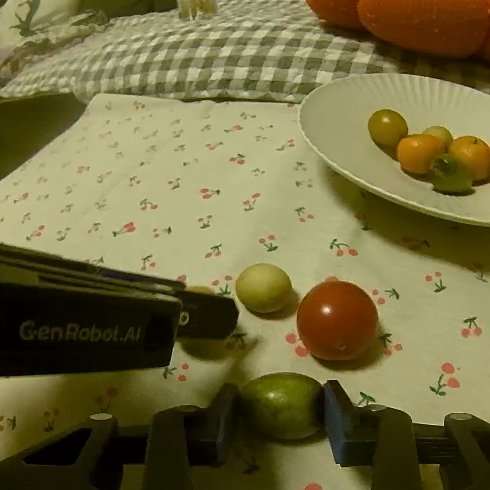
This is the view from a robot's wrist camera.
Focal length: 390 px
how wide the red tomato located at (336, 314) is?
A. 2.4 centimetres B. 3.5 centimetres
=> B.
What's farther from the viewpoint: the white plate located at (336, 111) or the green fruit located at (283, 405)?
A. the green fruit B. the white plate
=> B.
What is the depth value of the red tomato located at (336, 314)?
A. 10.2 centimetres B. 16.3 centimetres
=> B.
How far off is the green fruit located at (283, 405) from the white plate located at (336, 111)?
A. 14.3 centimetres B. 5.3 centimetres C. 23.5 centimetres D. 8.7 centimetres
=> C.
